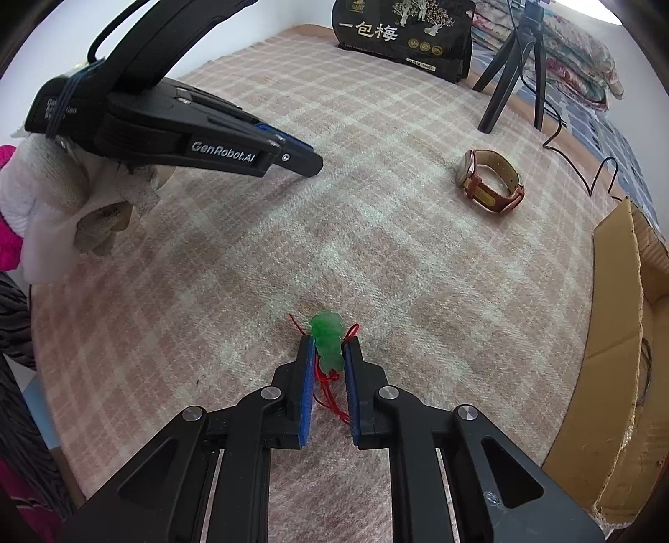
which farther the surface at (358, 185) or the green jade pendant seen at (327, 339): surface at (358, 185)
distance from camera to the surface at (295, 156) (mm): 146
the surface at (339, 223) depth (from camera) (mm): 158
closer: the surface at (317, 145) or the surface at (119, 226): surface at (119, 226)
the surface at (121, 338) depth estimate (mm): 133
